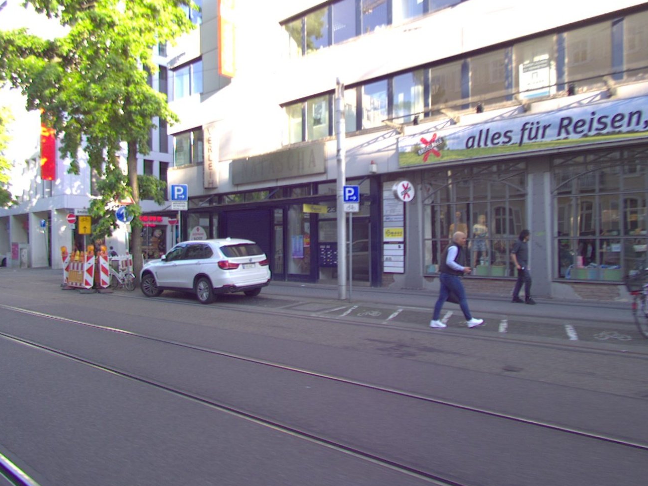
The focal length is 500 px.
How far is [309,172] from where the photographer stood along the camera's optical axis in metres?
17.5

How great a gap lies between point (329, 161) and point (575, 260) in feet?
26.9

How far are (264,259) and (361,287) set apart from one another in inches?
154

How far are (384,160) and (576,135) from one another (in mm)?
5486

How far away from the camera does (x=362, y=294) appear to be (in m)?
14.7

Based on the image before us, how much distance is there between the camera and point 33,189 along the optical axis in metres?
34.5

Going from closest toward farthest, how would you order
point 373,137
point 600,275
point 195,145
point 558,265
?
point 600,275 < point 558,265 < point 373,137 < point 195,145

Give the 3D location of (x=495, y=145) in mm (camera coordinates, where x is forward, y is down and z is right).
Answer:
(13262, -2521, 4566)

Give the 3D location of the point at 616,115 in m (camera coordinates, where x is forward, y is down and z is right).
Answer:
(11.52, -2.86, 6.75)

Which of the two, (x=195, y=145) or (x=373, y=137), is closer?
(x=373, y=137)

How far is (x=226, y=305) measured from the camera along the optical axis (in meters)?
13.3

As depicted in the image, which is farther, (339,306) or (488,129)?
(488,129)

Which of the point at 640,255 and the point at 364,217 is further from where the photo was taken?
the point at 364,217

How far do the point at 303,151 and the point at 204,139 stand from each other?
5675 mm

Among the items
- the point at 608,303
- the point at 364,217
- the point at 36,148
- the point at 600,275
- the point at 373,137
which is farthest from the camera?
the point at 36,148

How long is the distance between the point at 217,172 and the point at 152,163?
662 inches

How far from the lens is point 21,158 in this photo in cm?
3564

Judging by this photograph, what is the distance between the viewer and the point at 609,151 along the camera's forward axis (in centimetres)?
1270

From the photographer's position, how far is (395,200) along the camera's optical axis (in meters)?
16.0

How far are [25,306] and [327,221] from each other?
9.62m

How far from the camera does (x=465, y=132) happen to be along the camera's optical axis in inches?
543

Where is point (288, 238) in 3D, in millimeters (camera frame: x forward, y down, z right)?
(19118, -177, -1345)

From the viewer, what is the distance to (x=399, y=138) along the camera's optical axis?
15.2 metres
